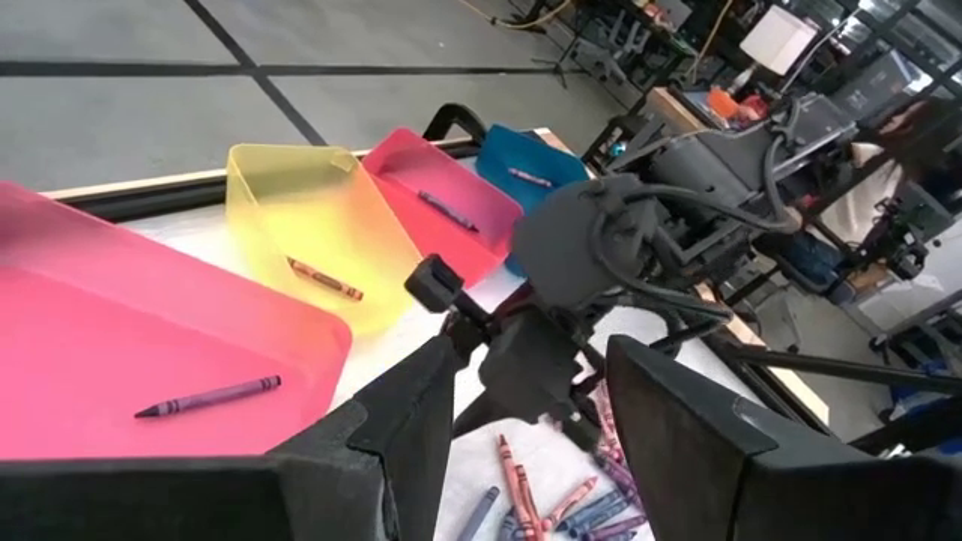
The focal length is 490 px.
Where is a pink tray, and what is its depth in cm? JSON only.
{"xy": [409, 167], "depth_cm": 62.7}
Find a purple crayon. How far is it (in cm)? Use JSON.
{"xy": [221, 395], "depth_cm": 34.9}
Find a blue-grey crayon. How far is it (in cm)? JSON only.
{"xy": [483, 508], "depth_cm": 40.7}
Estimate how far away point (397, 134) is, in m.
0.591
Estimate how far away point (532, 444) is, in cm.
49.0
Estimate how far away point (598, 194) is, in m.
0.263
